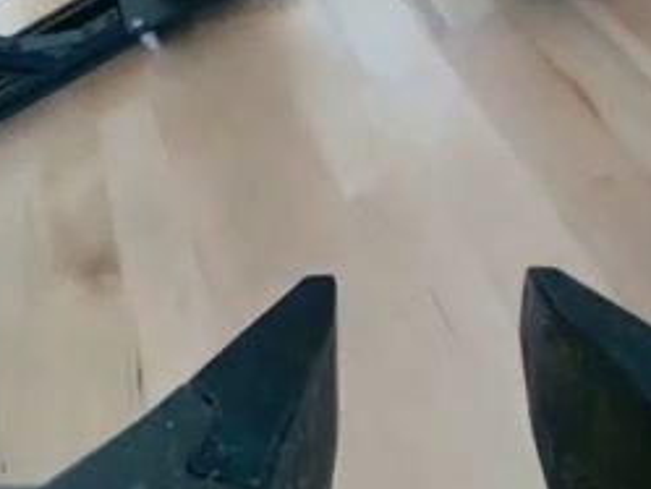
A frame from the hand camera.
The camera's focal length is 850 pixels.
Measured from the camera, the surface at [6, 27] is 74.5 cm away.
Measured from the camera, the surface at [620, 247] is 41.4 cm away.
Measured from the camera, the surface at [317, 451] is 8.1 cm away.
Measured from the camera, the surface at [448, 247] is 45.2 cm away.
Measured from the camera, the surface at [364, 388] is 42.7 cm away.
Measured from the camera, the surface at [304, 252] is 48.8 cm away.
